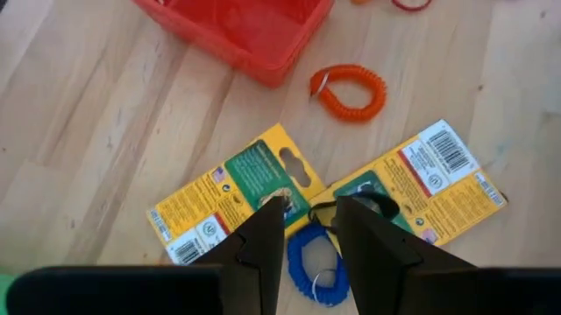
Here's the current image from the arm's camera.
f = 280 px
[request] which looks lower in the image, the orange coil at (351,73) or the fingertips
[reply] the fingertips
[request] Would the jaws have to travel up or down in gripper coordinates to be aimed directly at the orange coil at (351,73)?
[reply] up
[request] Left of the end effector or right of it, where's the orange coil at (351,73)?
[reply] right
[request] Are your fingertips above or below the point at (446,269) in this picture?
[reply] above
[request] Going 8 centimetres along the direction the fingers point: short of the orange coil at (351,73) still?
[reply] yep
